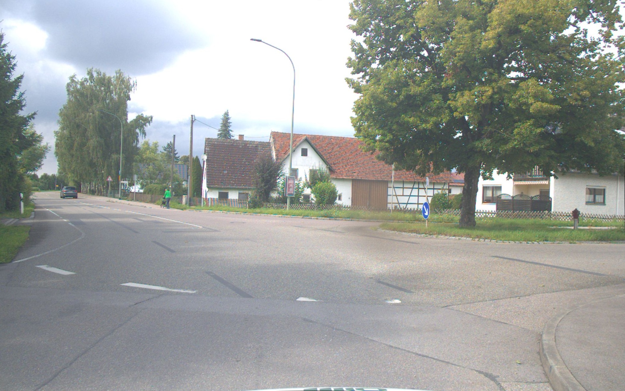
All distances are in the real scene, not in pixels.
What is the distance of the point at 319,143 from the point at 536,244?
45758mm

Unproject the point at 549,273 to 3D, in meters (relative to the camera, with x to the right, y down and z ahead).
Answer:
(4.42, 1.48, 10.02)

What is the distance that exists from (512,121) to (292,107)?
1771 centimetres

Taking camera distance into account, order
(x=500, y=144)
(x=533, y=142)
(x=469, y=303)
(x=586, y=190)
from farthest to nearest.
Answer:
(x=586, y=190) → (x=500, y=144) → (x=533, y=142) → (x=469, y=303)

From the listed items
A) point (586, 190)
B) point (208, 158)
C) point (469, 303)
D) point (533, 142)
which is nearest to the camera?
point (469, 303)

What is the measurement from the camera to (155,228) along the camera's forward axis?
20495 mm

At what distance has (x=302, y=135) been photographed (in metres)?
61.2

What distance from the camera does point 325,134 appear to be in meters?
62.6

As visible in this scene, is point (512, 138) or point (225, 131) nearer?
point (512, 138)

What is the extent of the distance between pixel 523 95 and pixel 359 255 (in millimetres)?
8664

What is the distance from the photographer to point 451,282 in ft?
29.0

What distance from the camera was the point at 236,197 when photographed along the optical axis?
5497 centimetres

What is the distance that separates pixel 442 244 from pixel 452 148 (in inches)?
259

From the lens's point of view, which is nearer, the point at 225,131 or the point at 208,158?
the point at 208,158

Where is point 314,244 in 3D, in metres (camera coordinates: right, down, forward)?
(-0.09, 1.38, 14.74)

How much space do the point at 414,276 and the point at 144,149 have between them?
75022mm

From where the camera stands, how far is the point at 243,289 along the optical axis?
26.8ft

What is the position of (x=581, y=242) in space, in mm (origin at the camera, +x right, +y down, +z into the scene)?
(8662, 1553, 17221)

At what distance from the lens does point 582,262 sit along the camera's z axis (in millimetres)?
11611

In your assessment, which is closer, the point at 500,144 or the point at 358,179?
the point at 500,144

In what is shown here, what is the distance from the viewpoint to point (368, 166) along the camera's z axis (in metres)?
59.9

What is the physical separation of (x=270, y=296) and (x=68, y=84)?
270 feet

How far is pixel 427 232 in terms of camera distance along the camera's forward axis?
18223mm
